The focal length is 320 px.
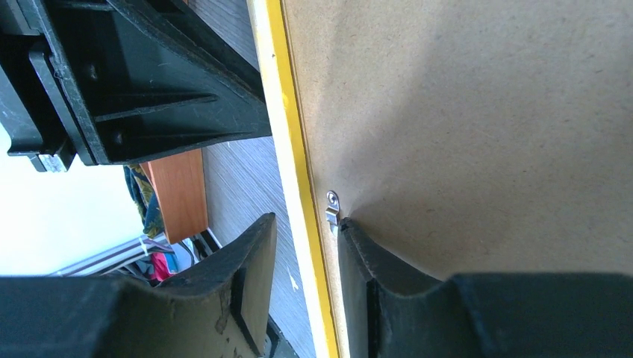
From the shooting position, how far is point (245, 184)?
26.0 centimetres

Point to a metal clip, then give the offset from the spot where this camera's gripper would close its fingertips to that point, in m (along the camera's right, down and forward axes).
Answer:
[332,205], offset (0.012, -0.007, 0.004)

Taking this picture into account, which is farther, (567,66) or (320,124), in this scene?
(320,124)

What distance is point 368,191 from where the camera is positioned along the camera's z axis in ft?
0.43

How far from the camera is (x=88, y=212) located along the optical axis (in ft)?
1.83

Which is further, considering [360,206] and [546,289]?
[360,206]

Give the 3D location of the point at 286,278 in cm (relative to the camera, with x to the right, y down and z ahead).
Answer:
(-2.1, 7.7, 26.2)

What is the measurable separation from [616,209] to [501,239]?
2.7 cm

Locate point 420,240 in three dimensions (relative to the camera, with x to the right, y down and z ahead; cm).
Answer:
(4.0, 2.1, 11.8)

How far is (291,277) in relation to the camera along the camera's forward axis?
0.25 metres

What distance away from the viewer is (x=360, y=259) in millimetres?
91

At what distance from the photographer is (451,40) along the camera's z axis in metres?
0.09

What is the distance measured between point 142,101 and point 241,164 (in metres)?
0.12

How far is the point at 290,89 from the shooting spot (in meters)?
0.14

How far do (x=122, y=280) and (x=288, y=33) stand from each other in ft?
0.41

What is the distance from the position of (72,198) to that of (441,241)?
605 mm

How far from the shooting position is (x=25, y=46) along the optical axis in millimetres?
108
